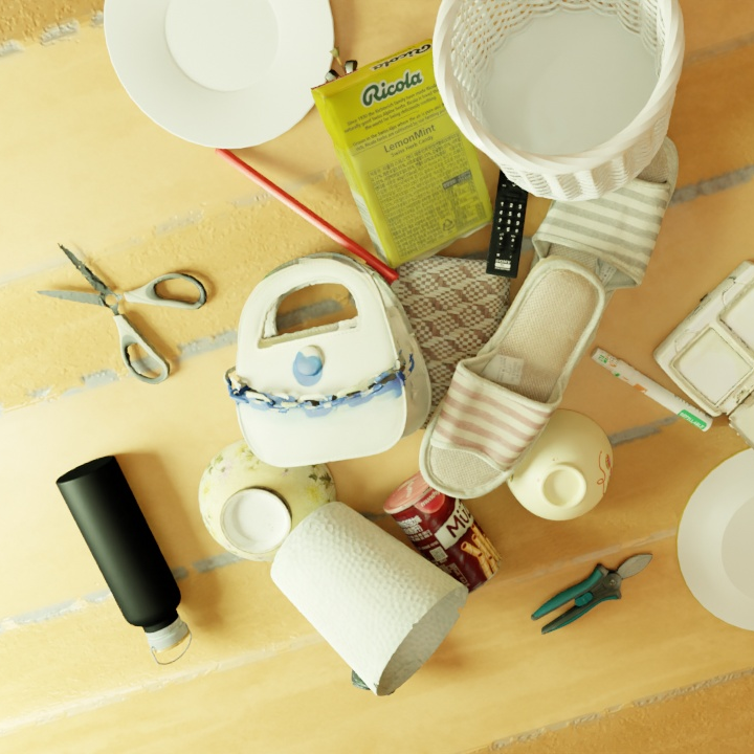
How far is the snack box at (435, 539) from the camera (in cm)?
100.1
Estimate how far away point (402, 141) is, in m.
0.855
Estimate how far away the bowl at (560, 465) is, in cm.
98.6
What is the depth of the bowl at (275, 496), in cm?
99.2
